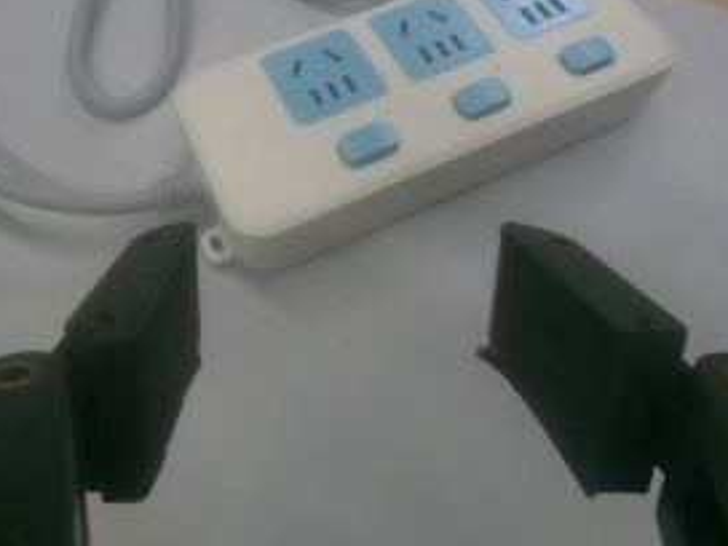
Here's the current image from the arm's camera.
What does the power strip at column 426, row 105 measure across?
7.4 cm
